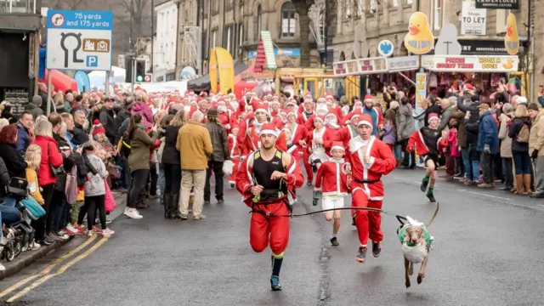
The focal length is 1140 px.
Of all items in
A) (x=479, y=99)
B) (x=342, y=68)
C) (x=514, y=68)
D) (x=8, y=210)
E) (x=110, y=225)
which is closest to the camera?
(x=8, y=210)

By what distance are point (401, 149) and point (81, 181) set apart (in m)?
16.6

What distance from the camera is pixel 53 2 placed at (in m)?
74.4

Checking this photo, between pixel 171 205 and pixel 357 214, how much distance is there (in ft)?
20.4

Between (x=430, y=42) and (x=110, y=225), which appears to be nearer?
(x=110, y=225)

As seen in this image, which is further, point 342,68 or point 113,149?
point 342,68

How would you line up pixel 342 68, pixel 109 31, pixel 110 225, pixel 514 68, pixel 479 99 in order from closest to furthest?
pixel 110 225
pixel 109 31
pixel 479 99
pixel 514 68
pixel 342 68

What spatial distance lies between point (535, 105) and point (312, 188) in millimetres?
5069

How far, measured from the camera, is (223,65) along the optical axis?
156 ft

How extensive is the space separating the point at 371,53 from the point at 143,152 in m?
37.1

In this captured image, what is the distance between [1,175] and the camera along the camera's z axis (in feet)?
42.6

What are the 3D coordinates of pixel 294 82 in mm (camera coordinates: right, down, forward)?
(920, -2900, 46406)

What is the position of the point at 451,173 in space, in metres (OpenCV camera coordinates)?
(4.42, 0.51, 27.92)

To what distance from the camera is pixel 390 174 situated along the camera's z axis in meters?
28.4

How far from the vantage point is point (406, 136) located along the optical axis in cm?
3080

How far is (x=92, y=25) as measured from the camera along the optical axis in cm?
2205

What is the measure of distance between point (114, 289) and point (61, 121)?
4.79 meters

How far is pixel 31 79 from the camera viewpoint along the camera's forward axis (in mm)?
23250

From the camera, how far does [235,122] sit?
28.7 metres

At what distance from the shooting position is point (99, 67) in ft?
72.3

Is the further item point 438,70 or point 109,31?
point 438,70

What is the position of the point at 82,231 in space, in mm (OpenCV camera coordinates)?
(-2846, 1178, 17016)

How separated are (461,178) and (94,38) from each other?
9595 millimetres
